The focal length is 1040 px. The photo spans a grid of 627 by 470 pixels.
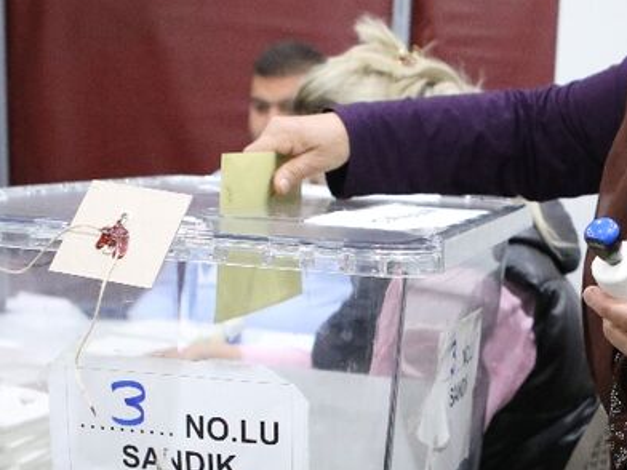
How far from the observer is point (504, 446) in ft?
3.91

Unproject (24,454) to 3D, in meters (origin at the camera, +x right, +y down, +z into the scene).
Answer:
(-0.22, 0.17, 0.82)

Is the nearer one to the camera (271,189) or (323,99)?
(271,189)

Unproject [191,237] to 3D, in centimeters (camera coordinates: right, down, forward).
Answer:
(-8, 0, 67)

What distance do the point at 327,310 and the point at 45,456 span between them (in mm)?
278

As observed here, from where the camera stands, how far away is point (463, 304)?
0.83 meters

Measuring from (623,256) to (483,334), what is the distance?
13.8 inches

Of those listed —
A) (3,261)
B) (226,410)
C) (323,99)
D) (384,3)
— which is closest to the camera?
(226,410)

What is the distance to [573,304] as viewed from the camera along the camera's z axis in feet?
3.84

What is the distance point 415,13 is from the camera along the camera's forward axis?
3006mm

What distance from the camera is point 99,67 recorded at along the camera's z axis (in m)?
3.32

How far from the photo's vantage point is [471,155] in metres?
1.02

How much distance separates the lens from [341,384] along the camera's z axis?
26.4 inches

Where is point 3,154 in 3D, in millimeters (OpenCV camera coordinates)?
(-976, -257, 3419)

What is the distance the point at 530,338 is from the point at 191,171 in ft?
7.54

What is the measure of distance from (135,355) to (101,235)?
0.27 ft

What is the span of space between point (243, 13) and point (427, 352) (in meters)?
2.58

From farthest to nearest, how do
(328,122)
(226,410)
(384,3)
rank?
(384,3) > (328,122) > (226,410)

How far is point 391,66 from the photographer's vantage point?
139 cm

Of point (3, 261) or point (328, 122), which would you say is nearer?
point (3, 261)

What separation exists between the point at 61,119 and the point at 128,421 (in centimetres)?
283

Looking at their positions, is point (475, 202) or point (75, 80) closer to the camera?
point (475, 202)

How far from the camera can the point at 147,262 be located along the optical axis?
0.67 meters
